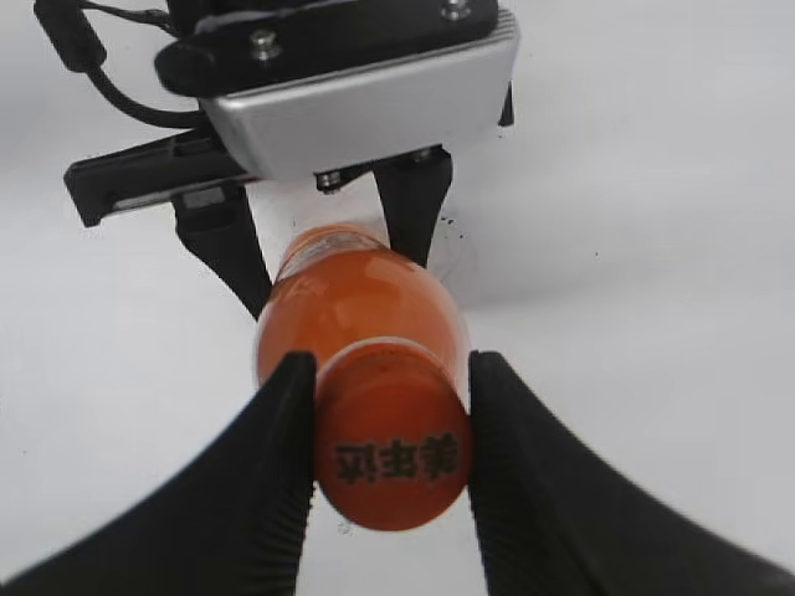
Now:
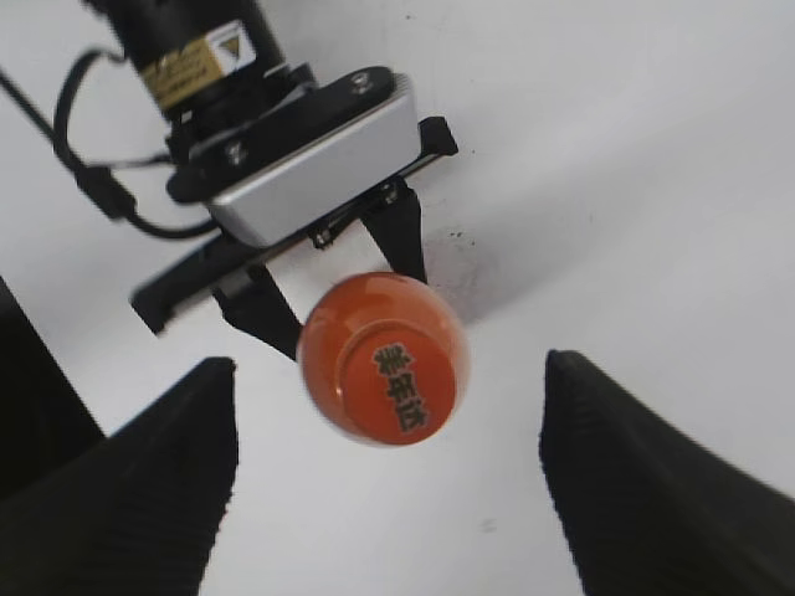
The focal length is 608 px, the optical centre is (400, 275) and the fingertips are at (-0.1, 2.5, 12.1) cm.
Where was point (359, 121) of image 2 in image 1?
[439, 56]
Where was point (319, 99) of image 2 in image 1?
[392, 10]
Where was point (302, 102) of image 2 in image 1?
[365, 6]
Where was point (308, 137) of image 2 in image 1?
[368, 57]
